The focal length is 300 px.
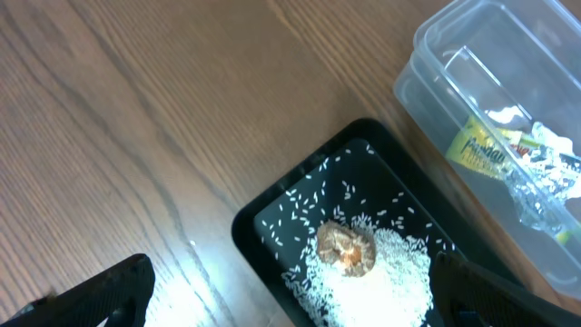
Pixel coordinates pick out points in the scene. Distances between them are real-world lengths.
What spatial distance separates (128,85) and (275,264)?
269mm

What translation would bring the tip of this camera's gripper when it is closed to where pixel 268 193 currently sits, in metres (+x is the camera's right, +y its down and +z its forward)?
(-0.025, -0.003, 0.217)

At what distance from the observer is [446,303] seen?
0.281ft

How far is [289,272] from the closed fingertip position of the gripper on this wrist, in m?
0.23

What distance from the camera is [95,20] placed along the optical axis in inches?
14.34

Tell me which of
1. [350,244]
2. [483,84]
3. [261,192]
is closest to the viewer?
[350,244]

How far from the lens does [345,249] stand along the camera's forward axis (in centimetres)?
29.3

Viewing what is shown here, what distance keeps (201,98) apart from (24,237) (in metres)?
0.24

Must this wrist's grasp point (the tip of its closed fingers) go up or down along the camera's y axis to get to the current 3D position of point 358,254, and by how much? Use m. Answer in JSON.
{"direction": "down", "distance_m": 0.057}

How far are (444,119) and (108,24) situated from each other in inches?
16.01

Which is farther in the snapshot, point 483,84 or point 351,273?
point 483,84

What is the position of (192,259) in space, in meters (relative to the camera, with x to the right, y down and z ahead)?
(-0.106, 0.101, 0.311)

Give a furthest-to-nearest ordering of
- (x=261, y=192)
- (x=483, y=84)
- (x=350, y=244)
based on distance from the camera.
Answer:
(x=483, y=84) > (x=261, y=192) > (x=350, y=244)

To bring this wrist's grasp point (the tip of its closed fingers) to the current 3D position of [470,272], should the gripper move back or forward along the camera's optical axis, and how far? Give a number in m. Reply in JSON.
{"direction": "back", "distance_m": 0.018}

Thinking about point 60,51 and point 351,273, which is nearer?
point 351,273

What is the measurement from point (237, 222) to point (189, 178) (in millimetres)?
76

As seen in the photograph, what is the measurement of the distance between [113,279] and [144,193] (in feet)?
0.90

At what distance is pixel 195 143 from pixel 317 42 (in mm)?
191

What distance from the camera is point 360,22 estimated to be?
369 millimetres

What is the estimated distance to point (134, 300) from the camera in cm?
8.5

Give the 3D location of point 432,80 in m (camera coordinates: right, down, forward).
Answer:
(0.127, -0.076, 0.266)

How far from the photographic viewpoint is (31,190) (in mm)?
322

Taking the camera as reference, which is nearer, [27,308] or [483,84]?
[27,308]

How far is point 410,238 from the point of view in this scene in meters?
0.32

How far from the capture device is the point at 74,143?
13.12 inches

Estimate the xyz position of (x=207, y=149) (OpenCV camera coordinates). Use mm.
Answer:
(-96, -16, 333)

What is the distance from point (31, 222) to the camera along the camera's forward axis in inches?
12.44
